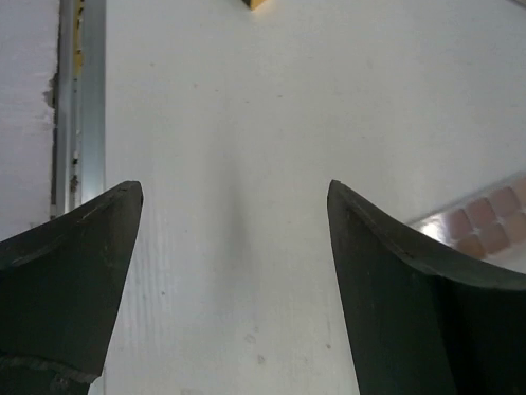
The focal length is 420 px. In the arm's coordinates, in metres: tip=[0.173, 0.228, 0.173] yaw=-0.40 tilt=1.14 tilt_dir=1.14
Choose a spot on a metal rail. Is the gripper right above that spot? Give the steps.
Metal rail: at (83, 46)
Going straight down, the gripper lands at: (227, 223)
Error right in the image ≈ -0.120 m
Error up in the image ≈ 0.139 m
Image right, in the arm's axes = (cos(yaw), sin(yaw)) = (cos(-0.40), sin(-0.40)) = (0.921, -0.389)
Image up, in the arm's axes = (-sin(yaw), cos(yaw)) = (0.389, 0.921)
Move = error right × image right + error up × image up = -0.120 × (0.921, -0.389) + 0.139 × (0.389, 0.921) = (-0.056, 0.175) m
Target = tip + move = (0.173, 0.228) + (-0.056, 0.175) = (0.117, 0.403) m
Length of the move = √((-0.056)² + 0.175²) = 0.184 m
Lined up (within 0.02 m)? 0.184 ≥ 0.02, so no
